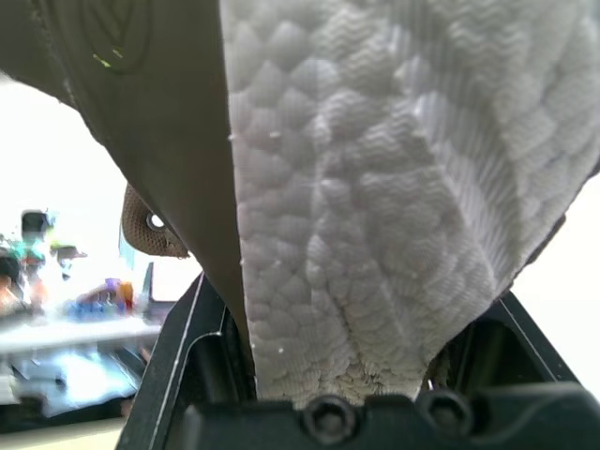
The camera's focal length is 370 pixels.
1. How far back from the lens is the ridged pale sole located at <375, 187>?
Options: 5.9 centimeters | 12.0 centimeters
5.9 centimeters
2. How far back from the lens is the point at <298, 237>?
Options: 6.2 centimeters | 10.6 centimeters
6.2 centimeters
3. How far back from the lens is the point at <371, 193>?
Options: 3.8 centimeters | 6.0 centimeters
6.0 centimeters
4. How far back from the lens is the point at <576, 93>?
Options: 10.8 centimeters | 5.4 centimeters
5.4 centimeters
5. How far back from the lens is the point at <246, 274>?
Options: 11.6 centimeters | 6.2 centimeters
6.2 centimeters
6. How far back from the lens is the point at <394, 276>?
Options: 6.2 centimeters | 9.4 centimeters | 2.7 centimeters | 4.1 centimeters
6.2 centimeters
